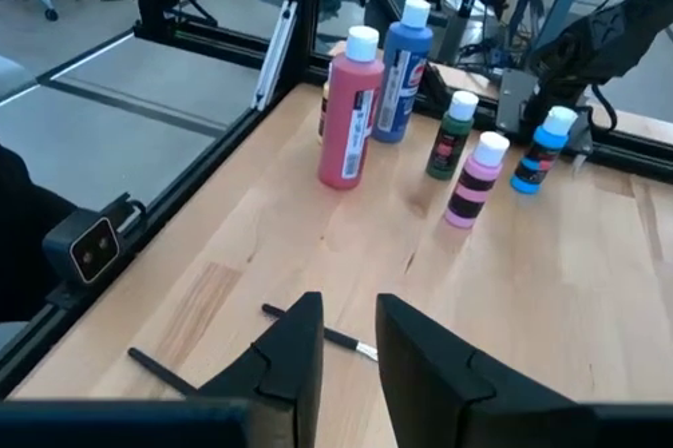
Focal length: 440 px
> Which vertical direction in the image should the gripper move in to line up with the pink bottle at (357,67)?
up
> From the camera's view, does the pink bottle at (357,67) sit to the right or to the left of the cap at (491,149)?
left
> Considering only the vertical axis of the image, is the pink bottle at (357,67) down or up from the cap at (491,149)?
up
